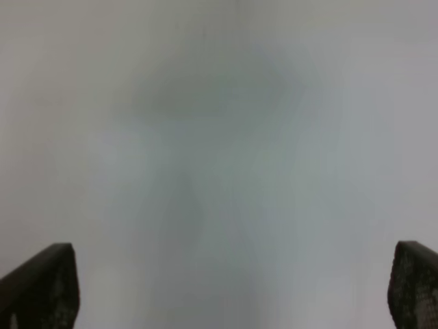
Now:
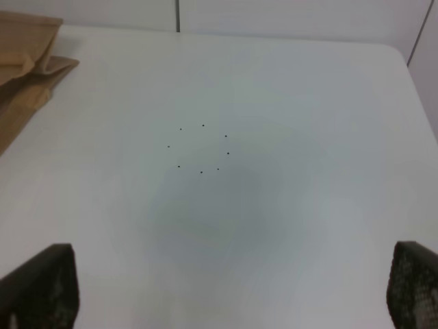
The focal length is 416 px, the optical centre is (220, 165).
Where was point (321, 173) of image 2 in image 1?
[341, 59]
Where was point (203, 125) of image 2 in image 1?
out of view
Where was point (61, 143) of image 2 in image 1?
[30, 20]
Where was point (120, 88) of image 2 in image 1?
out of view
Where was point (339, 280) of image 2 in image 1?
[352, 187]
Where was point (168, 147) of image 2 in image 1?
[158, 25]
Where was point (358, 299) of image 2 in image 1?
[372, 208]
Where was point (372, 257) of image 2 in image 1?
[391, 161]
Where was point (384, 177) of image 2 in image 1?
[415, 63]
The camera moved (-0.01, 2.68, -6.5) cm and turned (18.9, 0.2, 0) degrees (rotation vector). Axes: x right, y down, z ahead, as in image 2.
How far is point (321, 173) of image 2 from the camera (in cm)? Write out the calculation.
In image 1: (341, 59)
Lens distortion: small
Corrected for the turn = (341, 59) rotated by (-18.9, -0.2, 0) degrees = (336, 199)
Parallax in y = 199 - 173 = 26 px
Pixels from centre = 199 - 165 = 34 px
Depth = (focal length * move down - pixels from centre * move ahead) / parallax = (416 * 2.68 - 34 * (-6.5)) / 26 = (1114.88 - (-221)) / 26 = 1335.88 / 26 = 51.4 cm
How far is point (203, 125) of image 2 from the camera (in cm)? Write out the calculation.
In image 1: out of view, so can't triangulate
Estimated depth: about 55.8 cm
